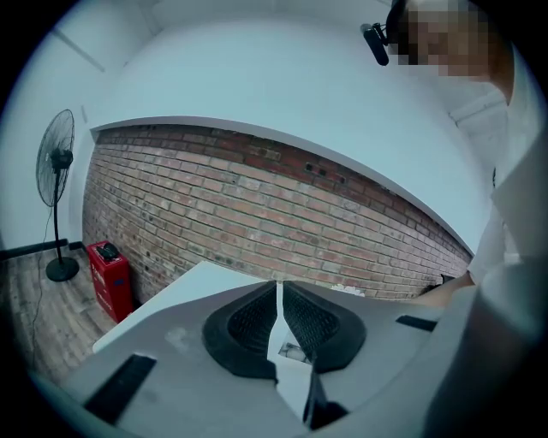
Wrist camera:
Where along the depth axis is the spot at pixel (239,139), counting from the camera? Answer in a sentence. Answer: In camera coordinates, the spot at pixel (239,139) has a depth of 59.1 cm.
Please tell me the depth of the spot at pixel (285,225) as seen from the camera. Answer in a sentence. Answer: From the viewpoint of this photo, the spot at pixel (285,225) is 62.2 cm away.
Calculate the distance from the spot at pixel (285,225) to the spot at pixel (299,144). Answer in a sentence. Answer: The spot at pixel (299,144) lies at a distance from the spot at pixel (285,225) of about 38.1 cm.
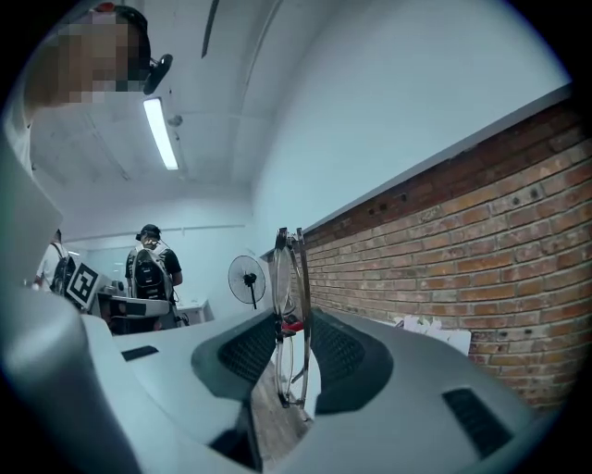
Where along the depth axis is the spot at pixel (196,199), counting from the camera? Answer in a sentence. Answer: In camera coordinates, the spot at pixel (196,199) has a depth of 236.6 cm.
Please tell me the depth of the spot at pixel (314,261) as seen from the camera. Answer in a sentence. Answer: From the viewpoint of this photo, the spot at pixel (314,261) is 122.6 cm away.
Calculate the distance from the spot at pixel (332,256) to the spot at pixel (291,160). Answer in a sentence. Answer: The spot at pixel (291,160) lies at a distance from the spot at pixel (332,256) of about 91.4 cm.
